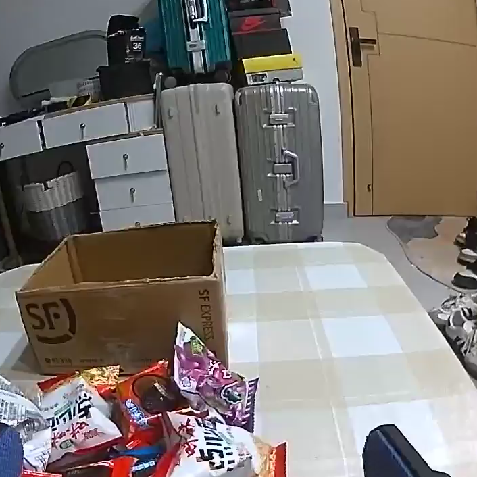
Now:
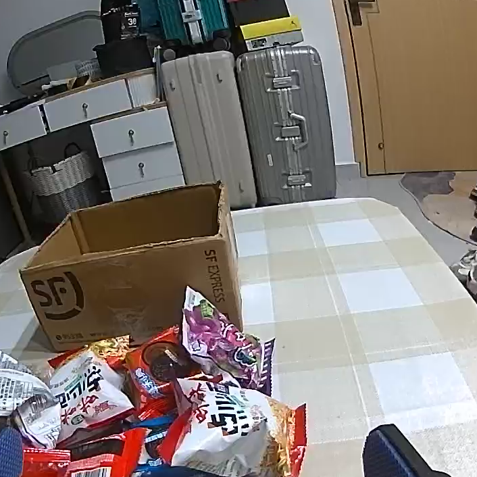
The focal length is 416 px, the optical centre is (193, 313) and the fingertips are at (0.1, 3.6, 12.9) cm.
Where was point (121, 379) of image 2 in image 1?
[110, 408]
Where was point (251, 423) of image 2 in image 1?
[237, 459]
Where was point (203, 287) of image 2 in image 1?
[193, 324]
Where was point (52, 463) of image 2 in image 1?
out of view
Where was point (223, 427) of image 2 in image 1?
[211, 461]
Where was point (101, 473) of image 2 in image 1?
out of view
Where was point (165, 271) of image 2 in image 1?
[158, 306]
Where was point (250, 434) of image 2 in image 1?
[235, 470]
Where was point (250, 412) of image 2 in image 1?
[237, 449]
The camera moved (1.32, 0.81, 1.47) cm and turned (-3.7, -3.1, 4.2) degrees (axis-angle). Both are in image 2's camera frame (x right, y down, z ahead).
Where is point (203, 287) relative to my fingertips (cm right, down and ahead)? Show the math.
In image 1: (193, 324)
Lens distortion: too large to triangulate
Depth ≈ 38.5 cm
Right of the camera = (x - centre x) · depth / focal length = (203 - 193) · 38.5 / 416 = 0.9 cm
Down from the camera = (y - centre y) · depth / focal length = (287 - 313) · 38.5 / 416 = -2.4 cm
Offset = (right, down, depth) - fingertips = (0.9, -2.4, 38.5) - (0.1, 3.6, 12.9) = (0.8, -6.0, 25.6) cm
Between the fingers? no
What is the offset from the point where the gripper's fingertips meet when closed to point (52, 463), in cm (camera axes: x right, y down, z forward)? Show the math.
In image 1: out of view, so can't triangulate
Depth ≈ 25.5 cm
Right of the camera ≈ -9.5 cm
Down from the camera ≈ 10.1 cm
Offset = (right, down, depth) - fingertips = (-9.5, 10.1, 25.5) - (0.1, 3.6, 12.9) = (-9.6, 6.5, 12.6) cm
Between the fingers? no
